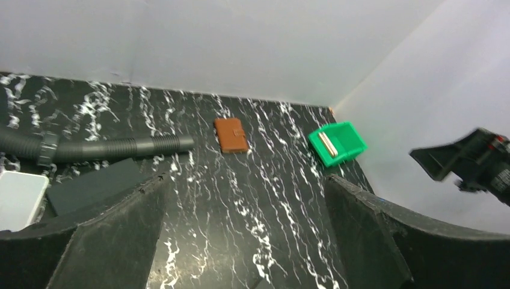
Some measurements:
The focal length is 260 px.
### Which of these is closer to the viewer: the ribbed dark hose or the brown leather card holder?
the ribbed dark hose

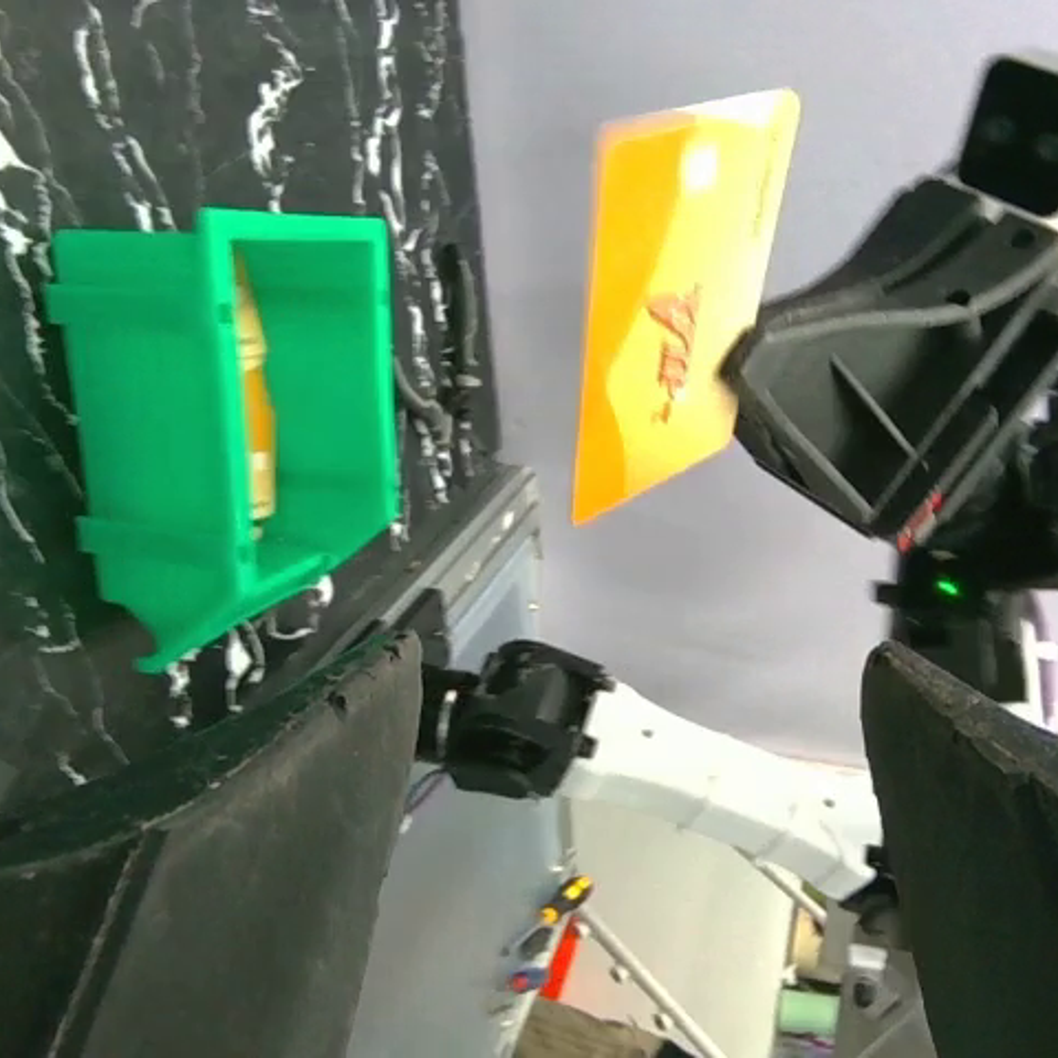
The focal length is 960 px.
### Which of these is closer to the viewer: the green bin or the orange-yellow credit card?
the orange-yellow credit card

